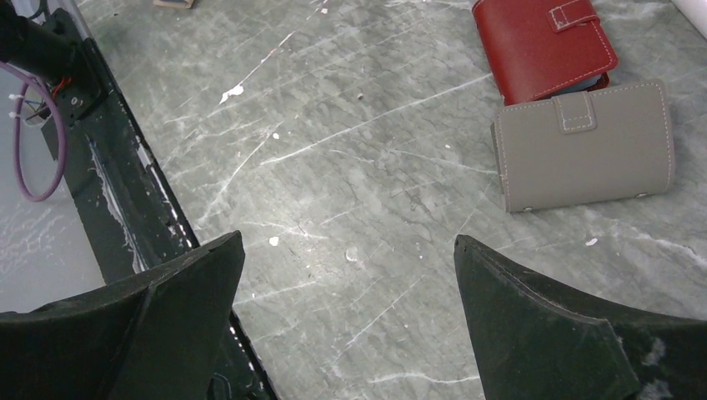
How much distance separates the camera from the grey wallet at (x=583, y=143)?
roughly 243 millimeters
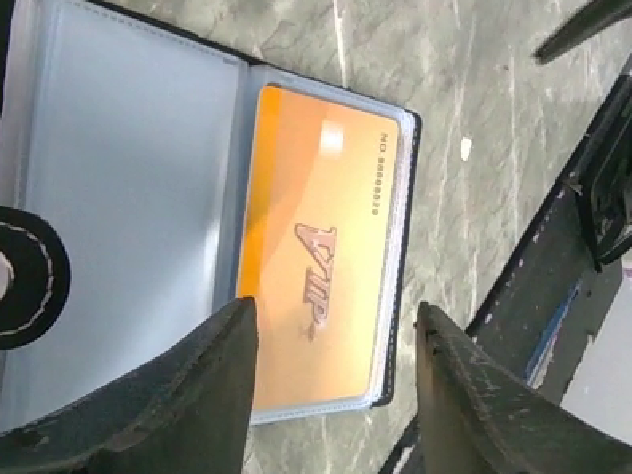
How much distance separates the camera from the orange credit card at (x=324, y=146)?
roughly 194 millimeters
